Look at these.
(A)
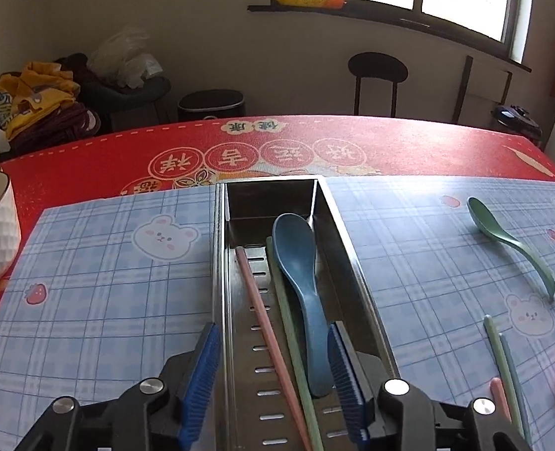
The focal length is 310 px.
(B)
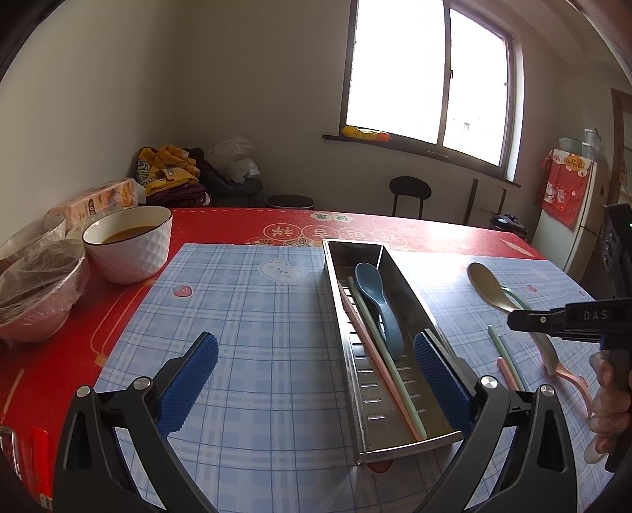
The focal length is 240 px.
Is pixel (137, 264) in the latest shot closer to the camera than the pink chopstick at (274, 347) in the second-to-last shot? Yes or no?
no
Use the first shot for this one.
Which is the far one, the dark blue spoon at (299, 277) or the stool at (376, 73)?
the stool
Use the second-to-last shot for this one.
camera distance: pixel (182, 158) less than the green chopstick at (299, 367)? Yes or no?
no
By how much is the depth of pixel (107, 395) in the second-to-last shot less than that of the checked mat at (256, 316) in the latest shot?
9.6 centimetres
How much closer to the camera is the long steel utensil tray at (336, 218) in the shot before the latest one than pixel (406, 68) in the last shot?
82.9 centimetres
